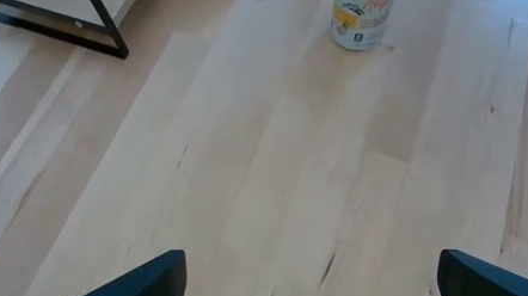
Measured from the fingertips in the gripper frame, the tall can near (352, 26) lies 7.0 centimeters right, 8.6 centimeters up and 32.6 centimeters forward.
